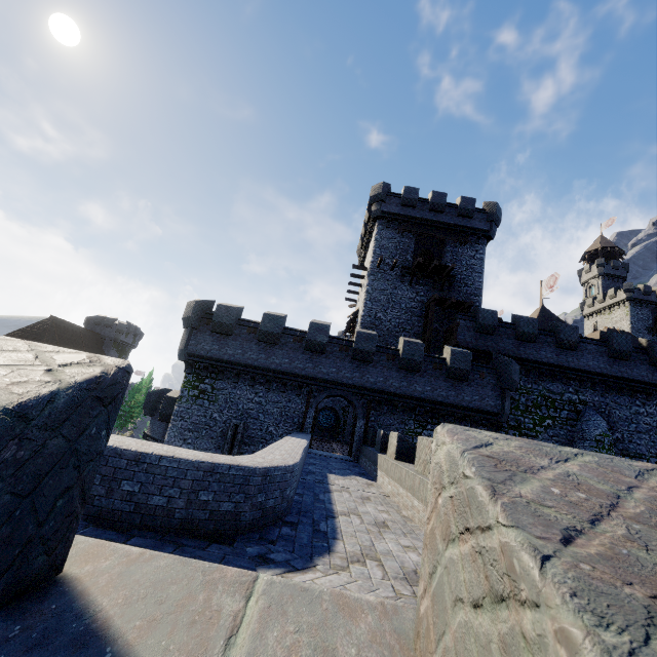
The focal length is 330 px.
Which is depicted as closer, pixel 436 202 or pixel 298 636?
pixel 298 636

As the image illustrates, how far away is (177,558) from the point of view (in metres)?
1.83

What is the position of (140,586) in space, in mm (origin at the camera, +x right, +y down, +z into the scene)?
(-870, 1192, 1517)

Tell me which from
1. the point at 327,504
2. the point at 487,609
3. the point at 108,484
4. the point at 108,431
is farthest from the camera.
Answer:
the point at 327,504

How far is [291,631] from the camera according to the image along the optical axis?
1411mm

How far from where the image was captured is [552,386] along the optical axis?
23969mm

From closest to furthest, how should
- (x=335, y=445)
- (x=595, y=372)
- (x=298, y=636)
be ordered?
(x=298, y=636) < (x=595, y=372) < (x=335, y=445)

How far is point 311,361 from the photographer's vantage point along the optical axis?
67.6 ft

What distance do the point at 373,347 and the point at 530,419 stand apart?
12982 mm

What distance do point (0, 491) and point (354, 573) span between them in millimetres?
4729

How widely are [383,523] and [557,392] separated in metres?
22.5

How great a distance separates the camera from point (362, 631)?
1510 millimetres

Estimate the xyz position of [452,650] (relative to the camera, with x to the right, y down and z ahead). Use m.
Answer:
(0.43, 1.11, 1.14)

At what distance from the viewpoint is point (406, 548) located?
606cm

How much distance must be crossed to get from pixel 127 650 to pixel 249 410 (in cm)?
1986

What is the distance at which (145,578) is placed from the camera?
1.59m

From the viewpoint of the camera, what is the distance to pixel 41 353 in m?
1.64

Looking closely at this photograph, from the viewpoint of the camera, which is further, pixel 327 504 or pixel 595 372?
pixel 595 372

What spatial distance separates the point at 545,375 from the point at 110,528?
1076 inches

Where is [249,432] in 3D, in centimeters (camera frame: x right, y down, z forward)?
(-474, 628, 1981)

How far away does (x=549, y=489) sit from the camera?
49.1 inches

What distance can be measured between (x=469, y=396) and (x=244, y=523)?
1823 centimetres

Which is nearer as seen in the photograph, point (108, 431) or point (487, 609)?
point (487, 609)
